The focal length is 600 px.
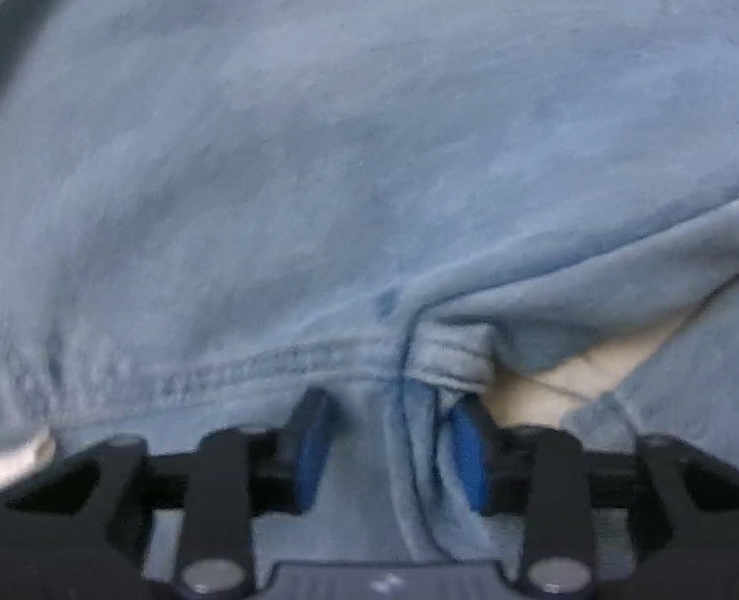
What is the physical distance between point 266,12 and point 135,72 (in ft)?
0.15

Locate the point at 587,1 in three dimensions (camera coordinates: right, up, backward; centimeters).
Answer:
(5.8, 7.9, -13.3)

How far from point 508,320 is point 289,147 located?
0.07 m

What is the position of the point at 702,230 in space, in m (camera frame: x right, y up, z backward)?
(0.076, 0.015, -0.117)

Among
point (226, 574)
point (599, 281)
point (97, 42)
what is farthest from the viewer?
point (97, 42)

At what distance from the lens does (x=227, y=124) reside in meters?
0.15

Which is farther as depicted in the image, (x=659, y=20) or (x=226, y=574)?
(x=659, y=20)

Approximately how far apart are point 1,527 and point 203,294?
0.09 m

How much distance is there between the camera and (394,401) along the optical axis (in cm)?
13.1

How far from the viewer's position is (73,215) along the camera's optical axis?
0.16m

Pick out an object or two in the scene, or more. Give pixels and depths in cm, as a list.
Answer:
- light blue denim shorts [393,61]: 13.9 cm

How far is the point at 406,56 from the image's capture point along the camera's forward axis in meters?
0.14

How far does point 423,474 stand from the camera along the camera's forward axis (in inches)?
5.12

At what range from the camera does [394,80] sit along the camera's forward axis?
0.14 m

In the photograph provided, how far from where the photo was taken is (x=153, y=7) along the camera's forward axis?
158mm

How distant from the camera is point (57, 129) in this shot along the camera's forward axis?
0.16 meters

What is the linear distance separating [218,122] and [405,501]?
0.11 meters
